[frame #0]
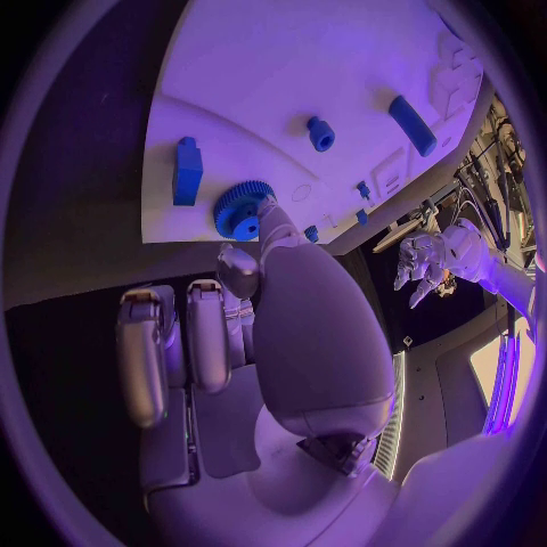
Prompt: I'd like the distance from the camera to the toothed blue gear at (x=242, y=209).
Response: From the viewpoint of this photo, the toothed blue gear at (x=242, y=209) is 120mm away.

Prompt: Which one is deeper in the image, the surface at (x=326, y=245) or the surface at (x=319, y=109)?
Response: Between the surface at (x=319, y=109) and the surface at (x=326, y=245), the greater distance from the camera belongs to the surface at (x=326, y=245).

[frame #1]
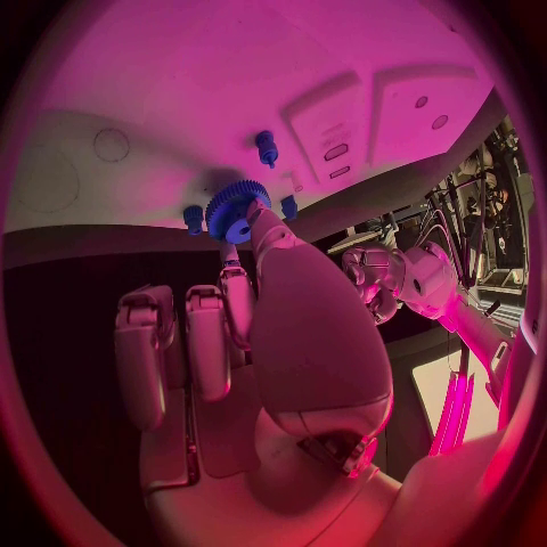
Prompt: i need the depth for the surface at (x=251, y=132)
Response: The surface at (x=251, y=132) sits 88mm from the camera.

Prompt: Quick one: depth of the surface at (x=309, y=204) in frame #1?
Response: The surface at (x=309, y=204) in frame #1 is at a depth of 235mm.

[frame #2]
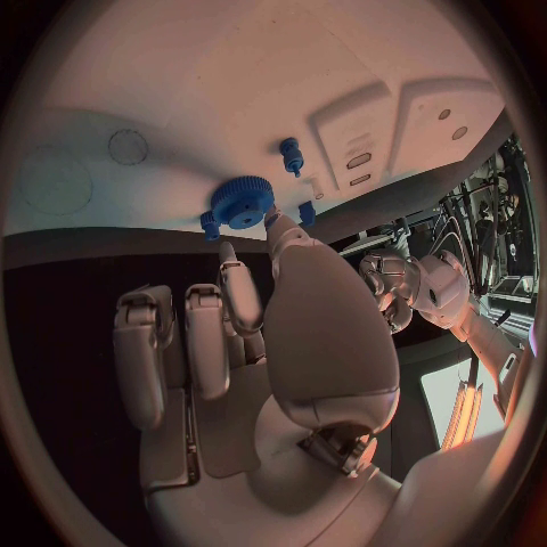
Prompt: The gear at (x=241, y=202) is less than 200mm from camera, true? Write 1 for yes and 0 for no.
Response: 1

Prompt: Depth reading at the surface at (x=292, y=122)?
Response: In camera coordinates, the surface at (x=292, y=122) has a depth of 75mm.

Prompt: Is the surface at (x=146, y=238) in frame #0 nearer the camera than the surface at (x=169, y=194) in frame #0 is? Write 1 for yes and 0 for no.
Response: 0

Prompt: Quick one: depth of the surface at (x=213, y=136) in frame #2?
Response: Measured from the camera, the surface at (x=213, y=136) in frame #2 is 71mm away.

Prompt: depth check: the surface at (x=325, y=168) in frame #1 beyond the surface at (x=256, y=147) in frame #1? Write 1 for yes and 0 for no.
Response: 1

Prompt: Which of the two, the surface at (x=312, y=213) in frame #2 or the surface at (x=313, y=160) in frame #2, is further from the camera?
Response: Checking the surface at (x=312, y=213) in frame #2 against the surface at (x=313, y=160) in frame #2, the farther from the camera turns out to be the surface at (x=312, y=213) in frame #2.

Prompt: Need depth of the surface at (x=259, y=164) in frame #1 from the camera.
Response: The distance between the lens and the surface at (x=259, y=164) in frame #1 is 121mm.

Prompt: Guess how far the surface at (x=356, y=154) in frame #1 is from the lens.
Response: The camera depth at the surface at (x=356, y=154) in frame #1 is 121mm.

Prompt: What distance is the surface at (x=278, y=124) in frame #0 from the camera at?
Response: The estimated depth of the surface at (x=278, y=124) in frame #0 from the camera is 73mm.

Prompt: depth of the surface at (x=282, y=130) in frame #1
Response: Looking through the camera, the surface at (x=282, y=130) in frame #1 is about 92mm away.

